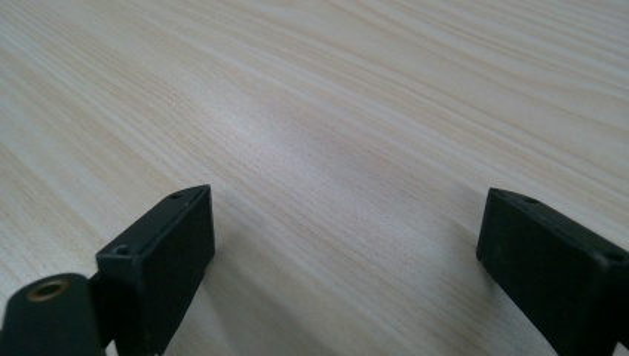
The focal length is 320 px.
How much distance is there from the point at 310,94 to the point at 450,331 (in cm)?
9.9

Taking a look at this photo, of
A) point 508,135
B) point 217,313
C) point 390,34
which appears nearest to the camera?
point 217,313

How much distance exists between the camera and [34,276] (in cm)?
10.2

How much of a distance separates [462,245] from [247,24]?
0.135 meters

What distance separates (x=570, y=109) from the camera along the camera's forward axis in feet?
0.426

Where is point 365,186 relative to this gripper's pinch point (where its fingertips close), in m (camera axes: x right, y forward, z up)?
(0.010, 0.003, 0.006)

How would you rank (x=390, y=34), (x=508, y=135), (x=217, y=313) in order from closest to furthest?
(x=217, y=313)
(x=508, y=135)
(x=390, y=34)

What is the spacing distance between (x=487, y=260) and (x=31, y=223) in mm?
149

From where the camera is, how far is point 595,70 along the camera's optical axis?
0.139 metres

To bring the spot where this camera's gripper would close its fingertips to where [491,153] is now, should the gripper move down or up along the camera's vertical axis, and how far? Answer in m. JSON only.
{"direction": "up", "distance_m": 0.018}

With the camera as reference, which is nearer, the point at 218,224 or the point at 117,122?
the point at 218,224

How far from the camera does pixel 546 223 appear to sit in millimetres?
68

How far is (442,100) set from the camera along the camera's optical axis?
13.2 centimetres

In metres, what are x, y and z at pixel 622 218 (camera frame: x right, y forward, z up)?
(0.105, 0.108, -0.014)

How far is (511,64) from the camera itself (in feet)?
0.462

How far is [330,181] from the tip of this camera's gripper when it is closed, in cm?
0.9

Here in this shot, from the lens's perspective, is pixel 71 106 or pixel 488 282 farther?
pixel 71 106

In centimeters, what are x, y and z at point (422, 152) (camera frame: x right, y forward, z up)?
(4.1, 12.1, 1.0)

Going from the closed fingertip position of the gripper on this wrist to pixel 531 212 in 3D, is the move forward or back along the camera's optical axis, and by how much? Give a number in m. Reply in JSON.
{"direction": "back", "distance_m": 0.040}

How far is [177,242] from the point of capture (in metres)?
0.069

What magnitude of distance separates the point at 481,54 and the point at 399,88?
44 mm

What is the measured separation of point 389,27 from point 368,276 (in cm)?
11.7

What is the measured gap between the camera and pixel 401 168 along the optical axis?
0.118 metres

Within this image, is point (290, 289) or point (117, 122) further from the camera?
point (117, 122)

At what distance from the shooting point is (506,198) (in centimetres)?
8.0

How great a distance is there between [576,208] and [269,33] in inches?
5.63

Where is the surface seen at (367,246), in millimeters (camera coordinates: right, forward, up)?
(18, 105, -22)
